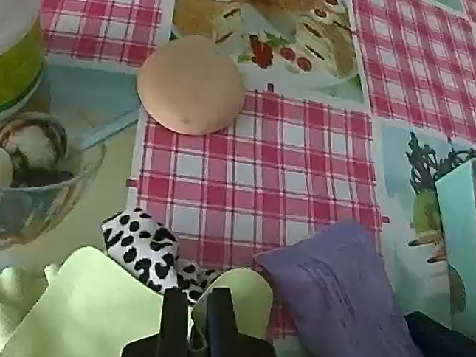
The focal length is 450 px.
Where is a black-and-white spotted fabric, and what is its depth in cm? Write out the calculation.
Location: (145, 248)
Endpoints: (136, 279), (173, 233)
Span in the image = √((173 − 136)² + (279 − 233)²) = 59 px
True span ≈ 1.9 cm
Distance = focal length × true span ÷ span in the image = 450 × 1.9 ÷ 59 = 14.5 cm
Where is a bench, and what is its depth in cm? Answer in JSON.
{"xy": [252, 152], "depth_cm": 21.0}
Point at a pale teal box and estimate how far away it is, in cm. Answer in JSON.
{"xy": [458, 211], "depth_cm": 20.2}
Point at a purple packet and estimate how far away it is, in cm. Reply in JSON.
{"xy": [340, 314], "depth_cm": 16.6}
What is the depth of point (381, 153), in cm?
22.7
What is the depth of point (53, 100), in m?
0.200
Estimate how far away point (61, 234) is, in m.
0.176
